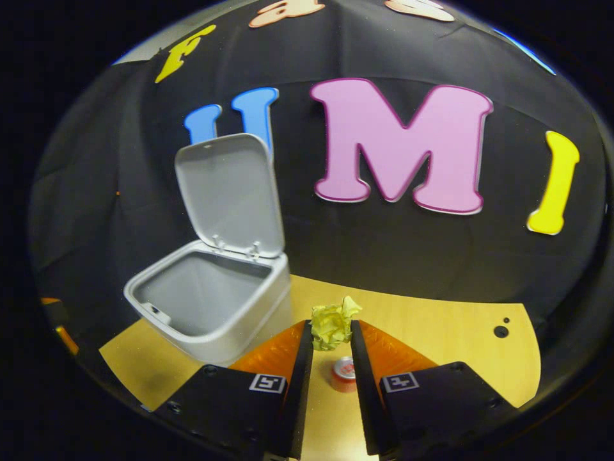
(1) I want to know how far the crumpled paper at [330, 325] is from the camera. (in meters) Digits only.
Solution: 0.127
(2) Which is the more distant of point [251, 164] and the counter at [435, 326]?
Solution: counter at [435, 326]
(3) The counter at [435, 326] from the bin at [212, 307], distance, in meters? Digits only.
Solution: 0.585
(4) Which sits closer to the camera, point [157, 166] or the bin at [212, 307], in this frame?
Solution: bin at [212, 307]
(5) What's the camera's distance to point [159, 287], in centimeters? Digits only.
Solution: 26.9
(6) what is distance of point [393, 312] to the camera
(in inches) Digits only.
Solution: 20.2
